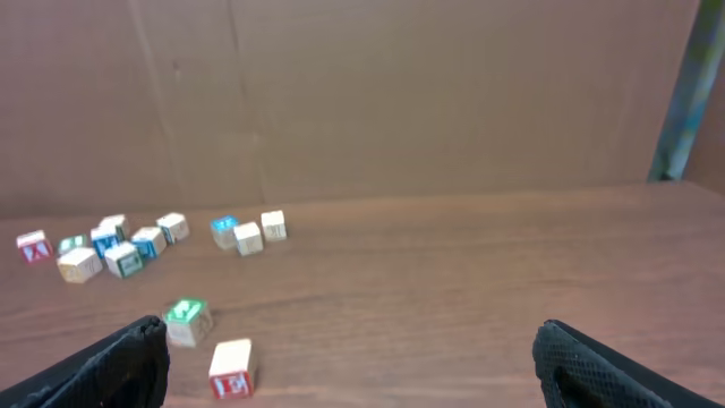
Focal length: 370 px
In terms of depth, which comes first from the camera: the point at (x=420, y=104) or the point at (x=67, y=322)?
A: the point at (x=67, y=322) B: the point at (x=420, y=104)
A

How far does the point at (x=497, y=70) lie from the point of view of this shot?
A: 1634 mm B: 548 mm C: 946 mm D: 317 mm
B

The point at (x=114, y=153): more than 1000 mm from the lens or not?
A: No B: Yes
A

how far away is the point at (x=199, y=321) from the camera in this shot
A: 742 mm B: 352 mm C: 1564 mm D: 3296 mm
B

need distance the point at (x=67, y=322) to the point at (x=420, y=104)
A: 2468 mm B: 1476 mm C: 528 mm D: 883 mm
C

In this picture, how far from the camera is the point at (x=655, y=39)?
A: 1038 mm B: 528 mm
B

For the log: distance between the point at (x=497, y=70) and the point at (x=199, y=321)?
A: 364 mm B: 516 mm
B

